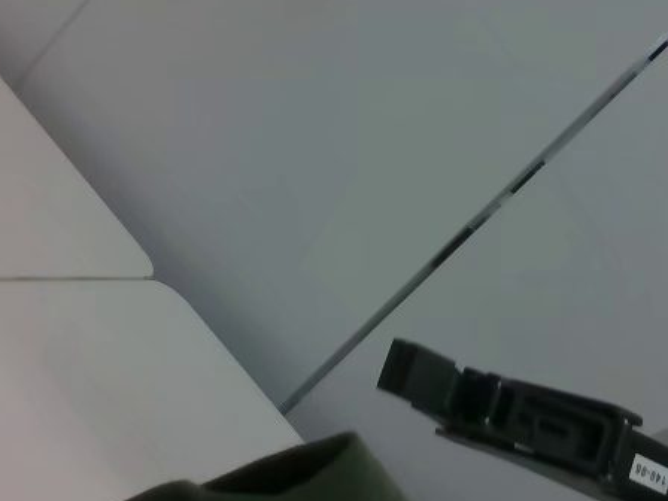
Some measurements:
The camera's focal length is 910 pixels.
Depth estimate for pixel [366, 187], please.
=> around 74.0 cm
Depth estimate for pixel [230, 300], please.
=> around 78.0 cm
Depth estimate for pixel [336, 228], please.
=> around 74.9 cm
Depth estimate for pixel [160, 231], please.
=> around 80.5 cm
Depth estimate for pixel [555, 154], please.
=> around 68.8 cm
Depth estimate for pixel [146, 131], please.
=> around 81.2 cm
